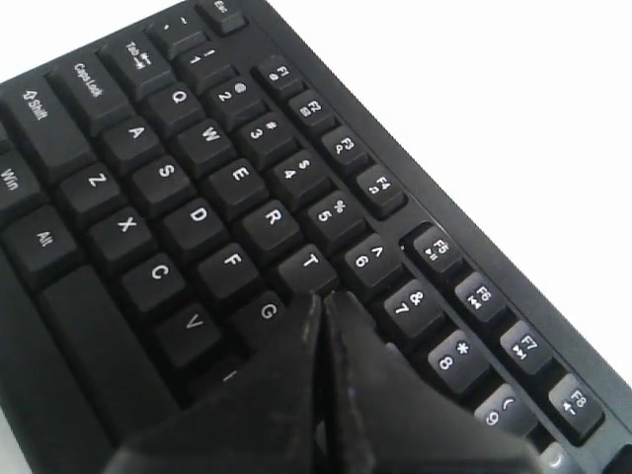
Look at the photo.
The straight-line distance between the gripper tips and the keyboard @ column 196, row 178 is 7.3cm.
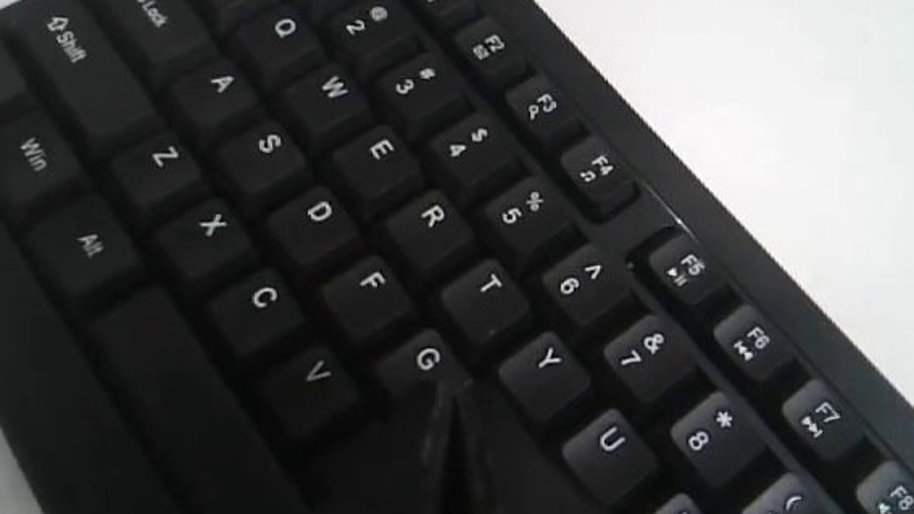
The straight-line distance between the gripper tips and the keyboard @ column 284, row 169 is 7.6cm.
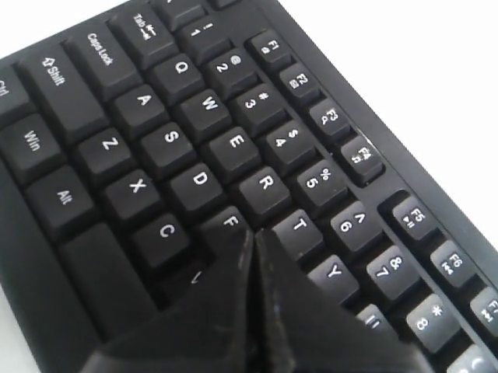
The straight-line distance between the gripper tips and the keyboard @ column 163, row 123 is 6.4cm.
